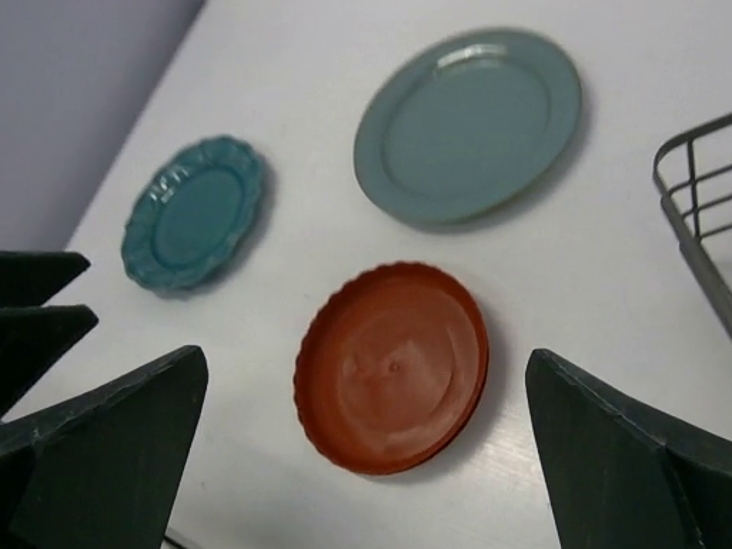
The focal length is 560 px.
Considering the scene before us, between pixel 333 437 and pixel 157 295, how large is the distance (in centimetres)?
30.1

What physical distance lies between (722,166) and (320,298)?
1.149ft

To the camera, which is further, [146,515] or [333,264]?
[333,264]

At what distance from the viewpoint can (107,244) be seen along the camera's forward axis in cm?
73.1

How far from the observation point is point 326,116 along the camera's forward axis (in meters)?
0.643

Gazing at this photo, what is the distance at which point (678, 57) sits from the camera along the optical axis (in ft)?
1.532

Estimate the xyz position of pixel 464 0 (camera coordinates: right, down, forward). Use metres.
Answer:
(0.109, -0.303, 0.621)

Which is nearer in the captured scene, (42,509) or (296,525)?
(42,509)

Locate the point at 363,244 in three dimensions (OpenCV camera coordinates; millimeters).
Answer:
(-2, -28, 536)

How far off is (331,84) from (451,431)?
439mm

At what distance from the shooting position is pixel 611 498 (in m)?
0.091

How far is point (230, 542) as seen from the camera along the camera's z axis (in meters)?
0.464

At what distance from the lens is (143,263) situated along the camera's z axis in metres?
0.654

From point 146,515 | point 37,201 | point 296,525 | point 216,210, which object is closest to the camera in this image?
point 146,515

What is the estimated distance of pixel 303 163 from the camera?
627 mm

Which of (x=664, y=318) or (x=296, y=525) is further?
(x=296, y=525)

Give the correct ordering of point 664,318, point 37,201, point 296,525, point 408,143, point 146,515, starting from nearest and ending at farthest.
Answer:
point 146,515 < point 664,318 < point 296,525 < point 408,143 < point 37,201

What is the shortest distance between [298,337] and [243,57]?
45.0 cm

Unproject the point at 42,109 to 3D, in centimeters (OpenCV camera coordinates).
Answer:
(-44.3, -22.6, 78.0)

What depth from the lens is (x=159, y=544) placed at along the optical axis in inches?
4.80

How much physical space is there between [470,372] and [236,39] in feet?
2.034

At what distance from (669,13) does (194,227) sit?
20.77 inches

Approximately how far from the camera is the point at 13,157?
2.493 feet
